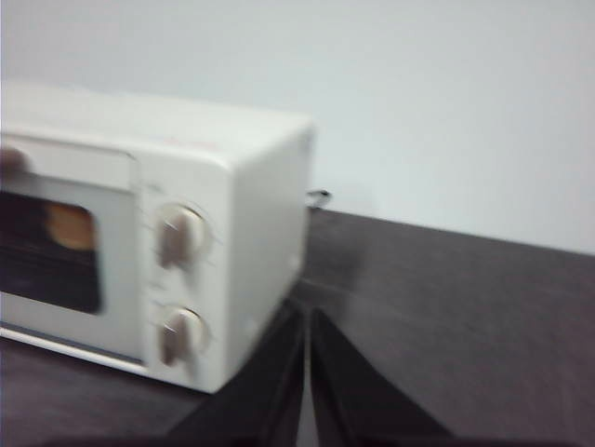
Determine whether the spot at (x=429, y=33) is positioned farther from the camera than the bread located at (x=70, y=226). Yes.
distance camera the spot at (x=561, y=372) 0.404 m.
Find which of the spot at (x=316, y=231) and the spot at (x=523, y=378) lies farther from the camera. The spot at (x=316, y=231).
Is the spot at (x=424, y=118) out past 0.4 m from the camera? Yes.
What's the spatial distance between the bread located at (x=70, y=226) and the spot at (x=316, y=231)? 0.415 m.
The spot at (x=437, y=156): less than 0.37 m from camera? No.
